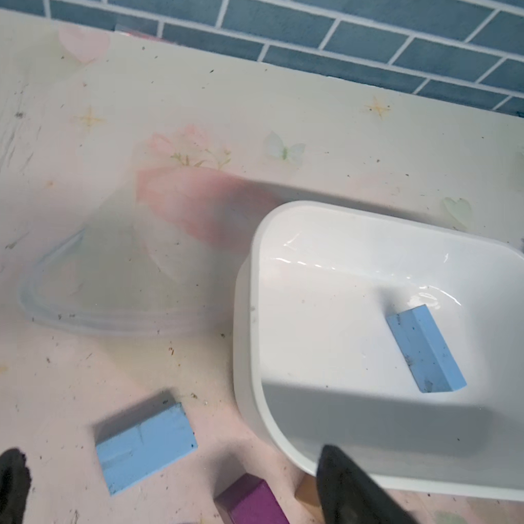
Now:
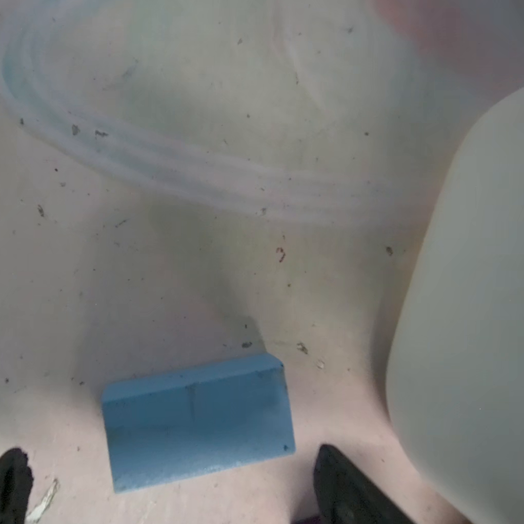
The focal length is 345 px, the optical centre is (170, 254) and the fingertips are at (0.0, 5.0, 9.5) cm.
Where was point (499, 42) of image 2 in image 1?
[244, 233]
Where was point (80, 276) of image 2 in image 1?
[72, 388]
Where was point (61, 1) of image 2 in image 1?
[44, 262]
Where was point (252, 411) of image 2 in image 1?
[171, 431]
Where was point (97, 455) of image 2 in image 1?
[98, 489]
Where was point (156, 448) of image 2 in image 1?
[127, 465]
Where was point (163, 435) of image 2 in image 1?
[130, 457]
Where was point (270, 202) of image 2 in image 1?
[160, 327]
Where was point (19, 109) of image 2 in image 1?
[31, 314]
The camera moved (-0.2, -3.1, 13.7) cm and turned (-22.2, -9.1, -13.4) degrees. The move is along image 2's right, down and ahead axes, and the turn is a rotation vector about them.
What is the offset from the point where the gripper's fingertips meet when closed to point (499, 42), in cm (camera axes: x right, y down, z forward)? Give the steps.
Same point in image 1: (244, 233)
Lens distortion: small
With the camera's turn undone = (244, 233) rotated by (22.2, 9.1, 13.4) degrees = (335, 113)
Shift in x = 335 - 499 = -164 px
Pixels from centre = 335 - 170 = 165 px
Depth = (focal length · move right - pixels from centre · move ahead) / shift = (345 · (-0.2) - 165 · 13.7) / (-164) = (-69 - 2260.5) / (-164) = -2329.5 / (-164) = 14.2 cm
Right of the camera ≈ 13.6 cm
Down from the camera ≈ -8.2 cm
From the fingertips = (right, down, depth) - fingertips = (13.6, -8.2, 14.2) - (0.0, 5.0, 9.5) = (13.6, -13.2, 4.7) cm
Is that point where the fingertips would close? no
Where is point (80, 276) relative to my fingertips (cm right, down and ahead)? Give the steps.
Same point in image 1: (72, 388)
Lens distortion: small, but non-square pixels can throw off triangulation
Depth by eye ≈ 12.4 cm
Right of the camera = (x - centre x) · depth / focal length = (80 - 170) · 12.4 / 345 = -3.2 cm
Down from the camera = (y - centre y) · depth / focal length = (276 - 254) · 12.4 / 345 = 0.8 cm
From the fingertips = (right, down, depth) - fingertips = (-3.2, 0.8, 12.4) - (0.0, 5.0, 9.5) = (-3.2, -4.2, 2.9) cm
Is that point where the fingertips would close? no
